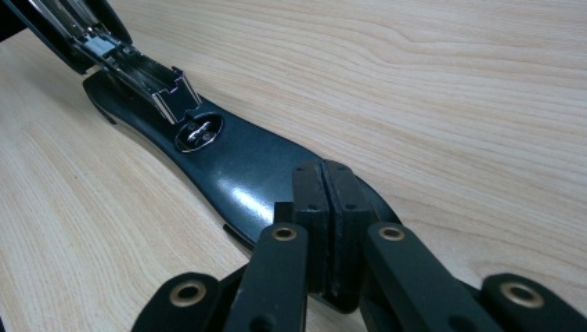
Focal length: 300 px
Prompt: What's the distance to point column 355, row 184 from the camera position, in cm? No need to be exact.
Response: 8 centimetres

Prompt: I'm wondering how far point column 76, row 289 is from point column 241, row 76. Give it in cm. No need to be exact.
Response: 15 centimetres

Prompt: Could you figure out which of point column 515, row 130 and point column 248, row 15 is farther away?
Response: point column 248, row 15

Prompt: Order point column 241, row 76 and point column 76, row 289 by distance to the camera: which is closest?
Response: point column 76, row 289

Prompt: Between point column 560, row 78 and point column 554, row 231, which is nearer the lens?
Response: point column 554, row 231

